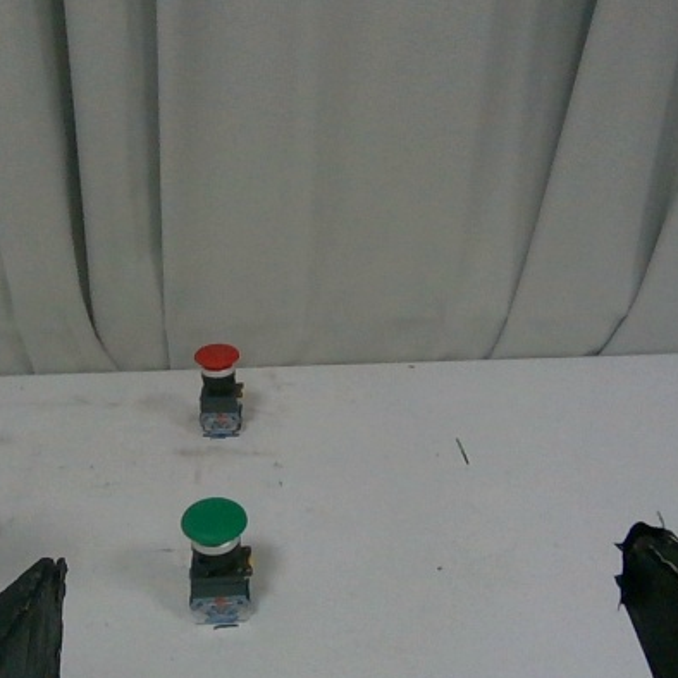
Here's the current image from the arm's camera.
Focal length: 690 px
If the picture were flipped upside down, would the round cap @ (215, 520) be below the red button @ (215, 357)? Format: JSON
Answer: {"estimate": "no"}
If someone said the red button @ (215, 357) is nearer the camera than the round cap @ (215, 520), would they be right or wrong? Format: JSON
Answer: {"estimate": "wrong"}
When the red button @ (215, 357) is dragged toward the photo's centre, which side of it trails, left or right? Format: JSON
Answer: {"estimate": "left"}
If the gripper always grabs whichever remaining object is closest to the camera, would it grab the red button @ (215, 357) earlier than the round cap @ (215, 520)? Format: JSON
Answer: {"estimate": "no"}
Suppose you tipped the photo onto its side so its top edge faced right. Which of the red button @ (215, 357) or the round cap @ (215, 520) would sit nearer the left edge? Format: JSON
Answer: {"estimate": "the round cap"}
